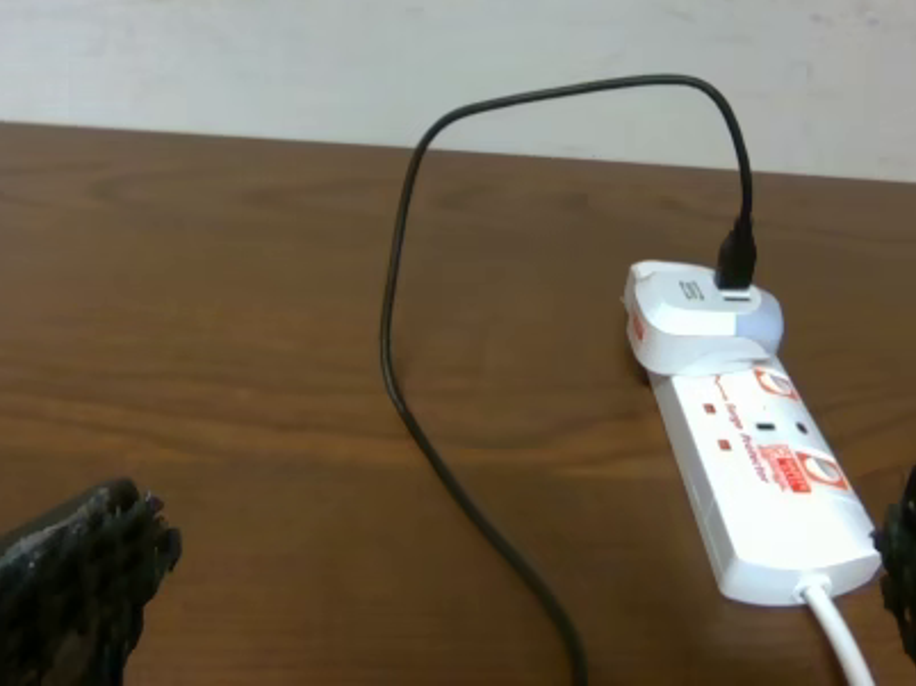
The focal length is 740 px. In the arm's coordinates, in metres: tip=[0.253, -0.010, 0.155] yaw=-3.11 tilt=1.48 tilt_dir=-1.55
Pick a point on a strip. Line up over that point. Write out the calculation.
Strip: pixel (766, 463)
Going straight down, the gripper lands: below the image
Offset right in the image ≈ 0.113 m
Offset up in the image ≈ 0.157 m
Image right, in the arm's axes = (cos(yaw), sin(yaw)) = (cos(-3.11), sin(-3.11)) = (-1.000, -0.032)
Image up, in the arm's axes = (-sin(yaw), cos(yaw)) = (0.032, -1.000)
Move = offset right × image right + offset up × image up = 0.113 × (-1.000, -0.032) + 0.157 × (0.032, -1.000) = (-0.108, -0.161) m
New position = tip + move = (0.253, -0.010) + (-0.108, -0.161) = (0.145, -0.171) m
Distance to move = √((-0.108)² + (-0.161)²) = 0.194 m
Lined up before moving (within 0.02 m)? 0.194 ≥ 0.02, so no
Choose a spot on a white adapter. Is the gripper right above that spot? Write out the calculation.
White adapter: pixel (684, 306)
Going straight down, the gripper lands: below the image
Offset right in the image ≈ 0.088 m
Offset up in the image ≈ 0.228 m
Image right, in the arm's axes = (cos(yaw), sin(yaw)) = (cos(-3.11), sin(-3.11)) = (-1.000, -0.032)
Image up, in the arm's axes = (-sin(yaw), cos(yaw)) = (0.032, -1.000)
Move = offset right × image right + offset up × image up = 0.088 × (-1.000, -0.032) + 0.228 × (0.032, -1.000) = (-0.081, -0.231) m
New position = tip + move = (0.253, -0.010) + (-0.081, -0.231) = (0.172, -0.241) m
Distance to move = √((-0.081)² + (-0.231)²) = 0.245 m
Lined up (within 0.02 m)? 0.245 ≥ 0.02, so no
